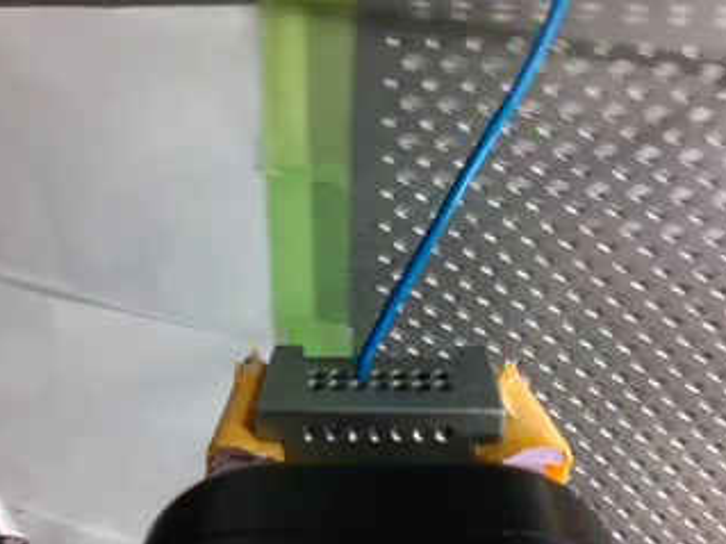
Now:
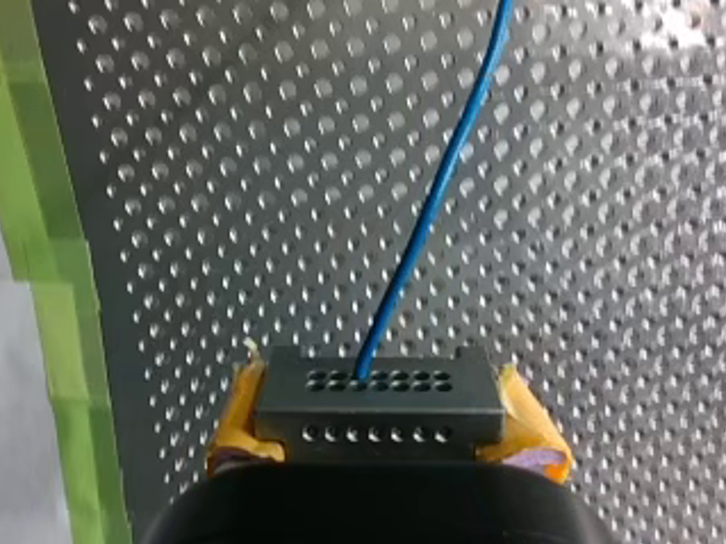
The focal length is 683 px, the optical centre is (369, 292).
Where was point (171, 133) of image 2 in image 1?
[459, 250]
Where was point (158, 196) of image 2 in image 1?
[430, 304]
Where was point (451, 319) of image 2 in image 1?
[712, 473]
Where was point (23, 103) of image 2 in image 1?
[320, 201]
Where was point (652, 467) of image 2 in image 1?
out of view
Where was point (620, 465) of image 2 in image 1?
out of view
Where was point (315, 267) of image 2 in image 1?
[575, 396]
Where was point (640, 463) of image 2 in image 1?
out of view
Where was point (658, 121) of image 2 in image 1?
out of view
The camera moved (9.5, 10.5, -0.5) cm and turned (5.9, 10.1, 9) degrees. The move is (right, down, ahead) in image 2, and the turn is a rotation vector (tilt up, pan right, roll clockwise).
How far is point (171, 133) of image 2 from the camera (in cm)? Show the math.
Match in image 1: (459, 250)
Lens distortion: small
Without the rotation = (459, 250) rotated by (-5.9, -10.1, -9) degrees = (336, 316)
Parallax in y = 316 - 133 = 183 px
Pixels from centre = 316 - 292 = 24 px
Depth = (focal length * move down - pixels from centre * move ahead) / parallax = (683 * 10.5 - 24 * (-0.5)) / 183 = (7171.5 - (-12)) / 183 = 7183.5 / 183 = 39.3 cm
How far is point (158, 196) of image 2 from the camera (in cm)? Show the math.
Match in image 1: (430, 304)
Lens distortion: small
Without the rotation = (430, 304) rotated by (-5.9, -10.1, -9) degrees = (316, 374)
Parallax in y = 374 - 196 = 178 px
Pixels from centre = 374 - 292 = 82 px
Depth = (focal length * move down - pixels from centre * move ahead) / parallax = (683 * 10.5 - 82 * (-0.5)) / 178 = (7171.5 - (-41)) / 178 = 7212.5 / 178 = 40.5 cm
